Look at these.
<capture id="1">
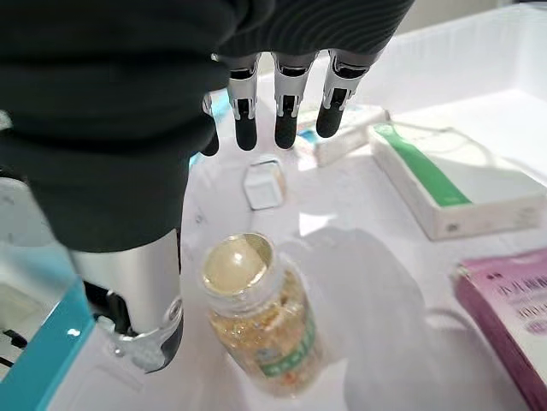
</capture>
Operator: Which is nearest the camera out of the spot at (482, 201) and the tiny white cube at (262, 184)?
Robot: spot at (482, 201)
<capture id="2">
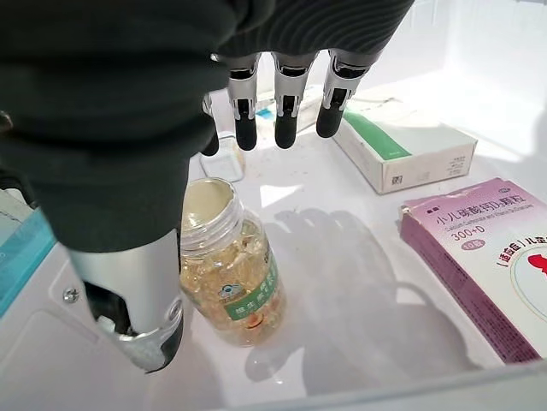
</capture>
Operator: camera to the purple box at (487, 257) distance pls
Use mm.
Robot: 149
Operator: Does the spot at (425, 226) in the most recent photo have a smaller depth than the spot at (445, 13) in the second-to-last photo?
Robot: Yes
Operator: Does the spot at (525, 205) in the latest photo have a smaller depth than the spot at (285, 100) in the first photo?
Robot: No
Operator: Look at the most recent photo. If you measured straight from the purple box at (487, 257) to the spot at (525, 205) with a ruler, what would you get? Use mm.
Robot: 49
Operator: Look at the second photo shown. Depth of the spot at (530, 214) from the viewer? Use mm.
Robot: 159
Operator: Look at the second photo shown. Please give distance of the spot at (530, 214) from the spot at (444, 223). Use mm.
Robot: 47
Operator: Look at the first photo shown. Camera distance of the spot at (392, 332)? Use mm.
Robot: 183
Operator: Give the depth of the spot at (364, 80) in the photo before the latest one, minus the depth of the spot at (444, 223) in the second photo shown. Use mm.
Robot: 203
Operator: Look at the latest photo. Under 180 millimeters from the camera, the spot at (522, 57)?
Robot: No
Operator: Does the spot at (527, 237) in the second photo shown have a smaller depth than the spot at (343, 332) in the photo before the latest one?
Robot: Yes
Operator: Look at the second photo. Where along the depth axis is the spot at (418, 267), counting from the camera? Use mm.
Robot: 185
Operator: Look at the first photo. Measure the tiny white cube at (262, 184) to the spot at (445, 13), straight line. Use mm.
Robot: 546
